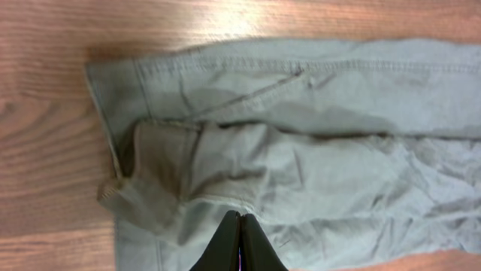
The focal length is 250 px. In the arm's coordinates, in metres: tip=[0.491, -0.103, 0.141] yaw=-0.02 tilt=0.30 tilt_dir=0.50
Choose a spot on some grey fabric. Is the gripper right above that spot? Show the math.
Grey fabric: pixel (361, 198)
Going straight down, the gripper lands at: (205, 138)
Offset right in the picture ≈ 0.159 m
Offset up in the picture ≈ -0.076 m
Picture right, in the arm's axes = (cos(yaw), sin(yaw)) = (cos(-0.02), sin(-0.02)) = (1.000, -0.020)
Picture up, in the arm's axes = (-sin(yaw), cos(yaw)) = (0.020, 1.000)
Move = offset right × picture right + offset up × picture up = 0.159 × (1.000, -0.020) + (-0.076) × (0.020, 1.000) = (0.157, -0.079) m
New position = tip + move = (0.491, -0.103) + (0.157, -0.079) = (0.648, -0.182) m
Distance to move = √(0.157² + (-0.079)²) = 0.176 m
Lined up (within 0.02 m)? 0.176 ≥ 0.02, so no
